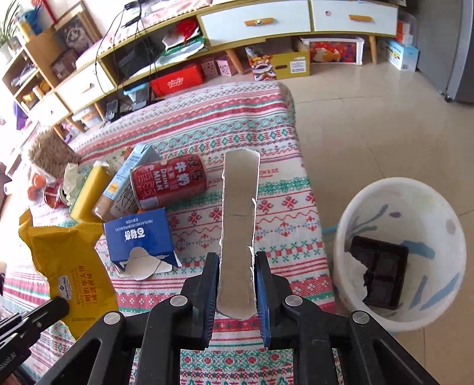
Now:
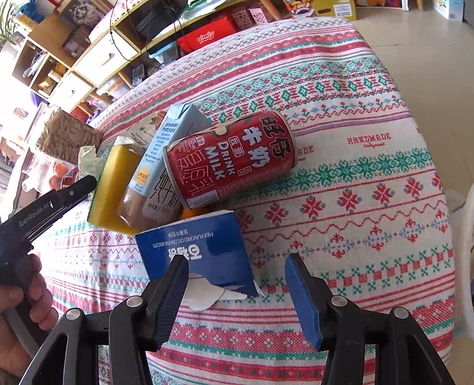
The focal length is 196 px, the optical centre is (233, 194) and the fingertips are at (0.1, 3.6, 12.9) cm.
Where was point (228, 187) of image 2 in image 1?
[164, 196]
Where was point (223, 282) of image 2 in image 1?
[156, 252]
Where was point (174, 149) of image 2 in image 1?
[136, 170]
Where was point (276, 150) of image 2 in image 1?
[193, 176]
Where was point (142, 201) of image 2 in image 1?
[111, 203]
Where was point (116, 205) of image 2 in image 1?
[93, 206]
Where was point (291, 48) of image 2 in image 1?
[226, 108]
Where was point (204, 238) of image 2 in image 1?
[147, 223]
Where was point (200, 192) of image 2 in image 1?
[147, 196]
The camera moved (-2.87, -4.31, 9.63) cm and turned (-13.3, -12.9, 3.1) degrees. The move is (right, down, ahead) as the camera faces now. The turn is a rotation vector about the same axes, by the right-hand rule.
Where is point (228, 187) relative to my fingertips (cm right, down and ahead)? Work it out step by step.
In image 1: (164, 196)
Lens distortion: small
With the camera's turn undone = (164, 196) rotated by (13.3, 12.9, -3.1) degrees = (209, 153)
Disparity in y = 153 − 187 = -34 px
Pixels from centre = 153 − 194 = -41 px
Depth = (focal length × move down − pixels from centre × move ahead) / disparity = (196 × (-4.31) − (-41) × 9.63) / (-34) = (-844.76 − (-394.83)) / (-34) = -449.93 / (-34) = 13.2 cm
Right of the camera = (x − centre x) × depth / focal length = (228 − 233) × 13.2 / 196 = -0.3 cm
Down from the camera = (y − centre y) × depth / focal length = (187 − 194) × 13.2 / 196 = -0.5 cm
From the fingertips = (right, down, depth) − fingertips = (-0.3, -0.5, 13.2) − (0.1, 3.6, 12.9) = (-0.4, -4.1, 0.3) cm
Between the fingers? no
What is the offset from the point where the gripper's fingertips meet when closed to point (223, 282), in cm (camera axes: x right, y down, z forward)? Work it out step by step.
In image 1: (156, 252)
Lens distortion: small
With the camera's turn undone = (156, 252) rotated by (13.3, 12.9, -3.1) degrees = (207, 205)
Disparity in y = 205 − 282 = -77 px
Pixels from centre = 205 − 194 = 11 px
Depth = (focal length × move down − pixels from centre × move ahead) / disparity = (196 × (-4.31) − 11 × 9.63) / (-77) = (-844.76 − 105.93) / (-77) = -950.69 / (-77) = 12.3 cm
Right of the camera ≈ -0.6 cm
Down from the camera ≈ 6.0 cm
From the fingertips = (right, down, depth) − fingertips = (-0.6, 6.0, 12.3) − (0.1, 3.6, 12.9) = (-0.7, 2.4, -0.6) cm
Between the fingers? no
